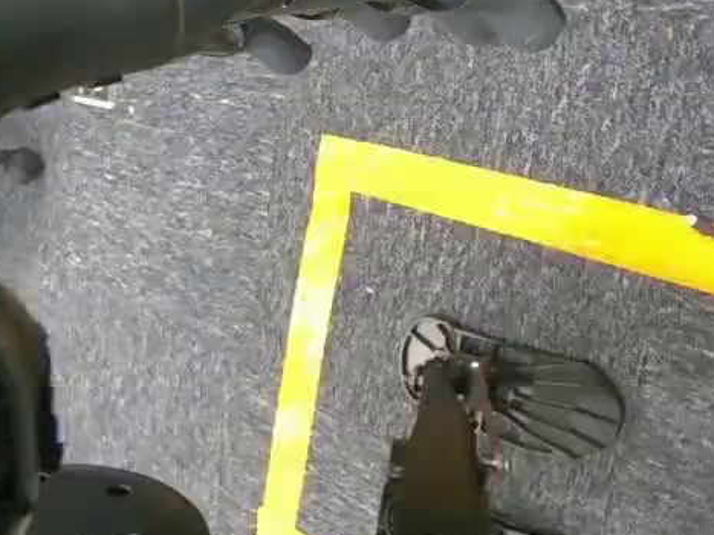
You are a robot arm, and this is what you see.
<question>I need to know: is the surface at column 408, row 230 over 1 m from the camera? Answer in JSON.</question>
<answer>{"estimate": false}</answer>
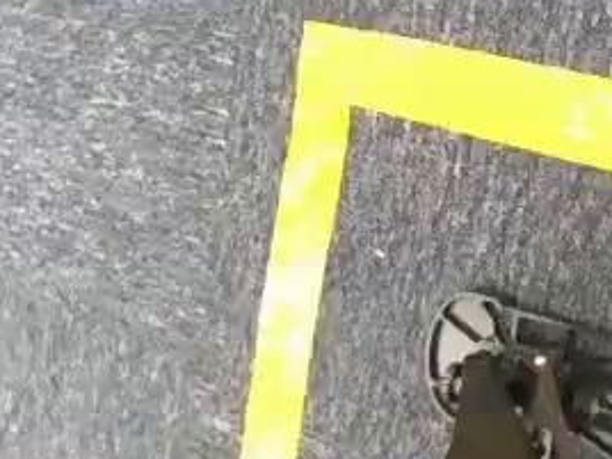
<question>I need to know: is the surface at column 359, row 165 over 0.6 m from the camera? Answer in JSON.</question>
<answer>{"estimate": true}</answer>
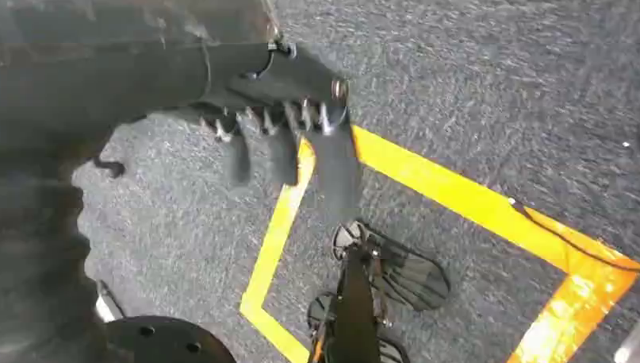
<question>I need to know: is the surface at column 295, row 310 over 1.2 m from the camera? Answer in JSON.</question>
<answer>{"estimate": false}</answer>
